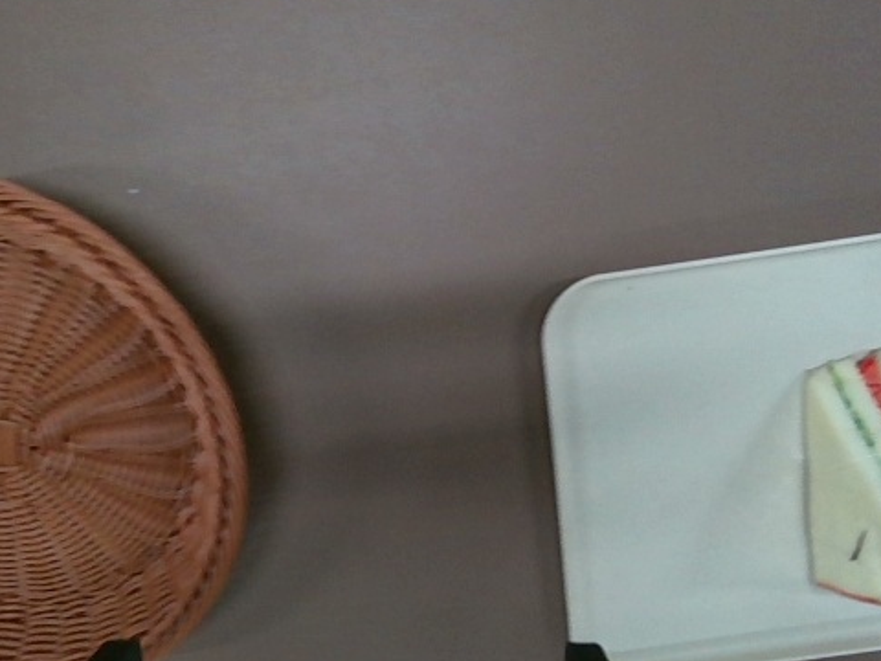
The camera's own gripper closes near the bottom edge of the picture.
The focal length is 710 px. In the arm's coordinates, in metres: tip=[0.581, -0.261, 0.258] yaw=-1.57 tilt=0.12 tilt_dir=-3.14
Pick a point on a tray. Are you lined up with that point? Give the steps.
Tray: at (648, 469)
Going straight down, the gripper lands at: (388, 389)
Error right in the picture ≈ 0.154 m
Error up in the picture ≈ -0.051 m
Picture right, in the arm's axes = (cos(yaw), sin(yaw)) = (cos(-1.57), sin(-1.57)) = (0.001, -1.000)
Picture up, in the arm's axes = (-sin(yaw), cos(yaw)) = (1.000, 0.001)
Move = error right × picture right + error up × picture up = 0.154 × (0.001, -1.000) + (-0.051) × (1.000, 0.001) = (-0.051, -0.154) m
Target = tip + move = (0.581, -0.261) + (-0.051, -0.154) = (0.530, -0.415) m
Length of the move = √((-0.051)² + (-0.154)²) = 0.162 m
Lined up (within 0.02 m)? 0.162 ≥ 0.02, so no
